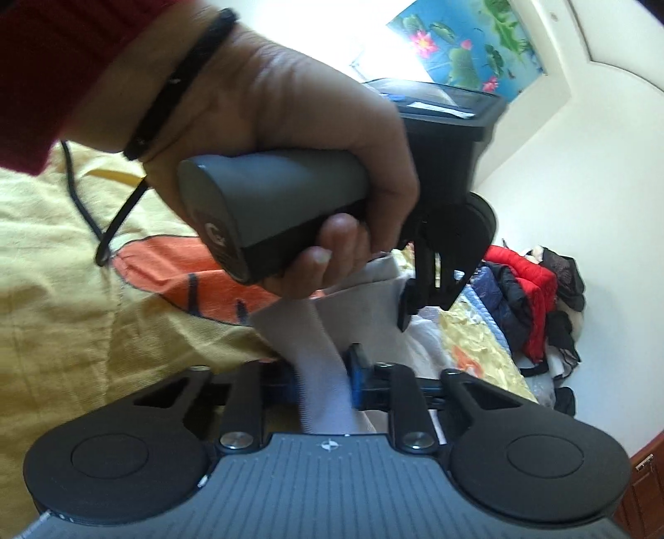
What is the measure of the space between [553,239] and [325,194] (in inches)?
100.04

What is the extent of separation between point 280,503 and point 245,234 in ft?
0.196

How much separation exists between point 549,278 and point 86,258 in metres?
1.711

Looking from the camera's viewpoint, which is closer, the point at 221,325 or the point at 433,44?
the point at 221,325

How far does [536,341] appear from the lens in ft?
4.440

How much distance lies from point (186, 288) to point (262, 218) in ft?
0.230

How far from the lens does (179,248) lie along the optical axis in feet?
0.456

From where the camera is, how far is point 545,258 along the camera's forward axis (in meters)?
1.500

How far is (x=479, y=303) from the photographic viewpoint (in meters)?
0.772

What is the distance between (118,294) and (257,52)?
0.097 metres

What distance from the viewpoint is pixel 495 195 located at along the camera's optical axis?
8.135 feet

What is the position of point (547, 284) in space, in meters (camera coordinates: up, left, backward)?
(-0.037, -1.116, -1.294)

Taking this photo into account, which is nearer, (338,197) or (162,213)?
(338,197)

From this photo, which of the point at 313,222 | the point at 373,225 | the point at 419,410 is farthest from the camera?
the point at 373,225

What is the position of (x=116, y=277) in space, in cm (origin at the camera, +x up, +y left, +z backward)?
(0.0, 8.4, -10.3)

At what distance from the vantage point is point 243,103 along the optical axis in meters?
0.073

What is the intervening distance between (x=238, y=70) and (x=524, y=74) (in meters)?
3.043

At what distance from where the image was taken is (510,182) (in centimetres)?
240.2

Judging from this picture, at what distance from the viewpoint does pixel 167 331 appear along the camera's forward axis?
4.18 inches

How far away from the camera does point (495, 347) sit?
23.98 inches

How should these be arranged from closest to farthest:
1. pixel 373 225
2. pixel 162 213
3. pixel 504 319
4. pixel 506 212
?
pixel 373 225
pixel 162 213
pixel 504 319
pixel 506 212

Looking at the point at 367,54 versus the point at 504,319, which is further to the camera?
the point at 367,54

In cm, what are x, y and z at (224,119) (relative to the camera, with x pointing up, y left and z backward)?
(4.3, 2.8, -7.3)
